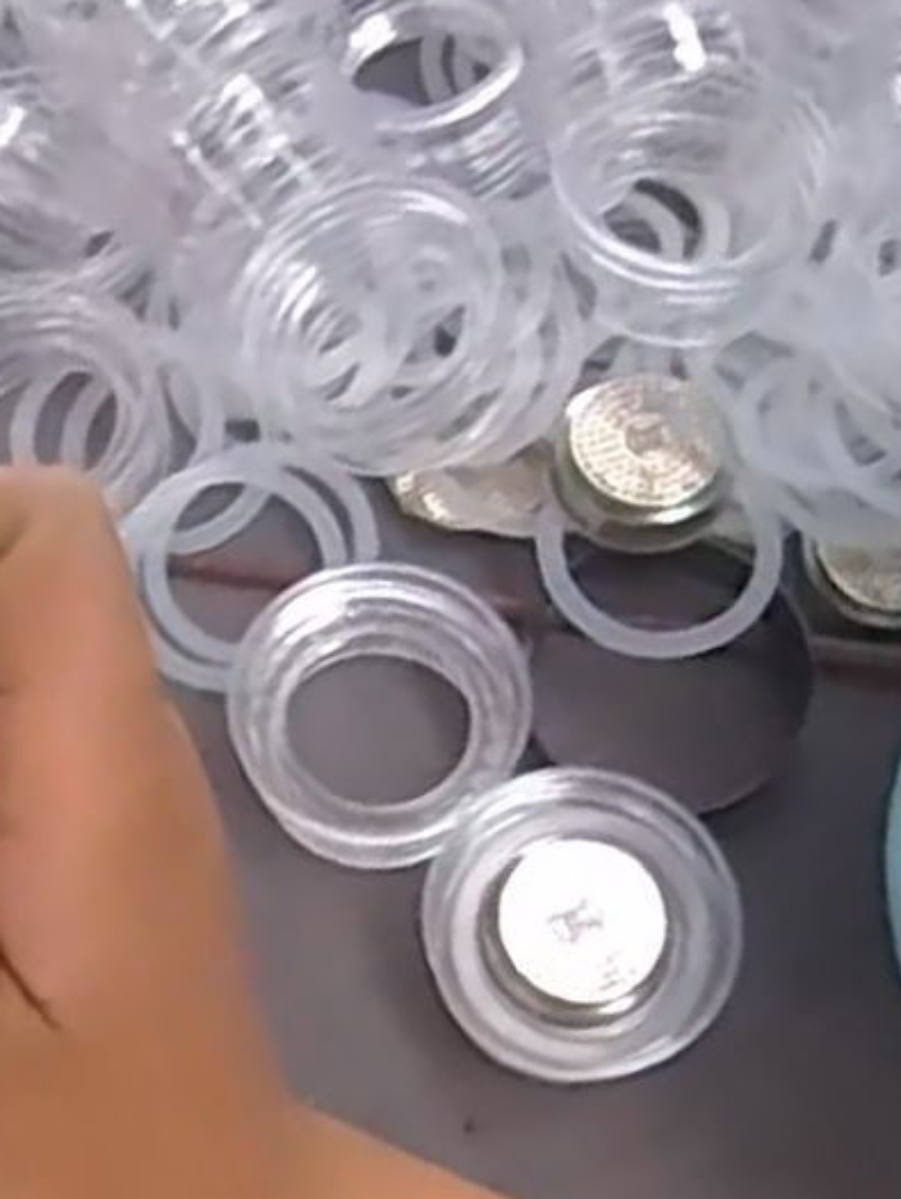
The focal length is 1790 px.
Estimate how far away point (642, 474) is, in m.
0.423
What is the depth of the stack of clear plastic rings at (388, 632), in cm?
42.4
